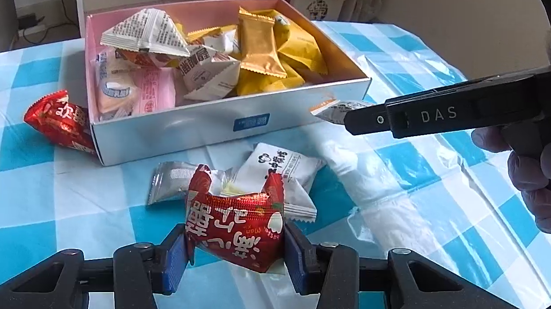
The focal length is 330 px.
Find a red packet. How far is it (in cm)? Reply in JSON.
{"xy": [241, 229], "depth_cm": 12.7}
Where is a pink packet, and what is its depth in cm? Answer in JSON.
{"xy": [154, 83], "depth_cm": 27.9}
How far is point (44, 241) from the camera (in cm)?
19.5
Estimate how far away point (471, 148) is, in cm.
32.4
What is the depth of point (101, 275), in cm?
8.6
